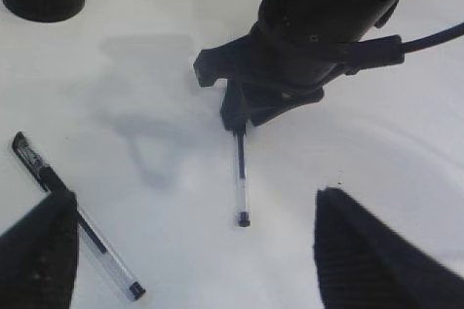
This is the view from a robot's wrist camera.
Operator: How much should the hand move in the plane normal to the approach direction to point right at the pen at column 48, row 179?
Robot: 10.4 centimetres left, 10.7 centimetres down
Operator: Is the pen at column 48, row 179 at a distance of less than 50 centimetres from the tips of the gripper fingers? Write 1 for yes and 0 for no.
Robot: 1
